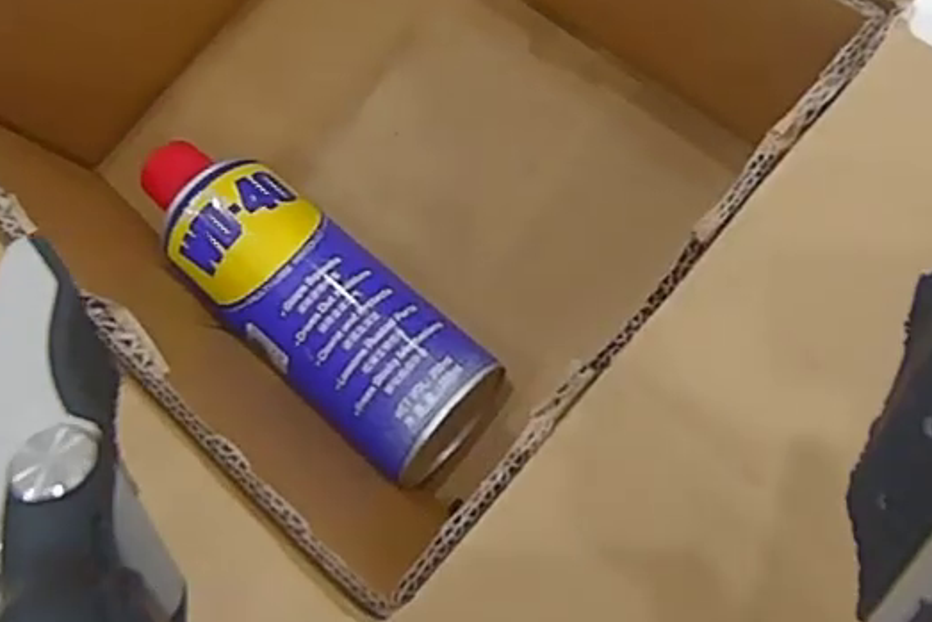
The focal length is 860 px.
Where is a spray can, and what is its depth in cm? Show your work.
Location: (353, 339)
Edge pixels: (262, 354), (357, 243)
Size in pixels = sqrt((357 - 262)^2 + (354 - 243)^2) = 146 px
Real size ≈ 6.0 cm
Distance from the camera = focal length * real size / size in pixels = 860 * 6.0 / 146 = 35.3 cm
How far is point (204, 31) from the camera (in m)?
0.467
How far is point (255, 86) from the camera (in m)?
0.464
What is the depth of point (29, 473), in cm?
8.4
